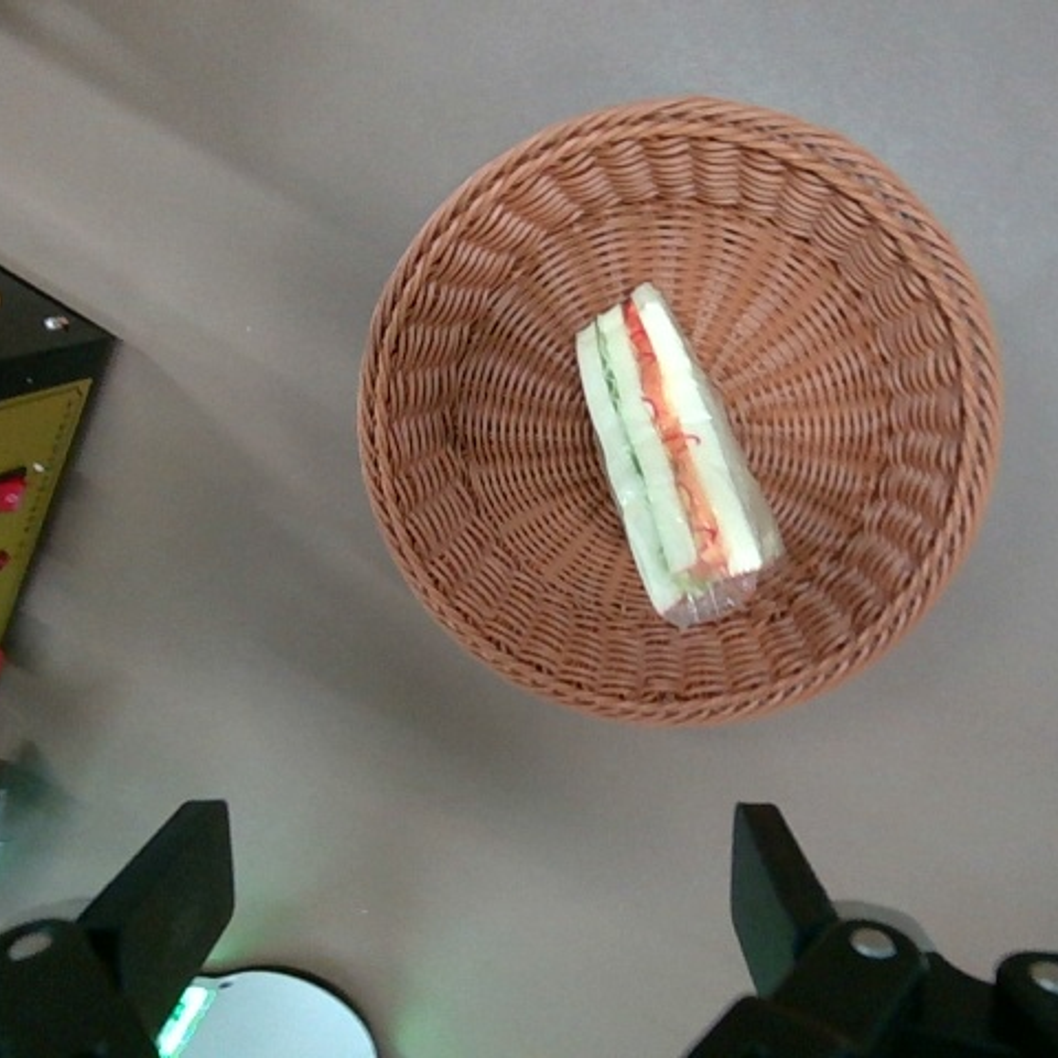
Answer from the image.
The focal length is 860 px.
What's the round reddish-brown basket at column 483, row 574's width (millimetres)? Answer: Maybe 290mm.
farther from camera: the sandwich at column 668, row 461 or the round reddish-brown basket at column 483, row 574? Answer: The round reddish-brown basket lies farther out.
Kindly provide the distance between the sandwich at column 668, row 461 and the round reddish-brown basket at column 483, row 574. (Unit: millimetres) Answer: Just about 144mm.
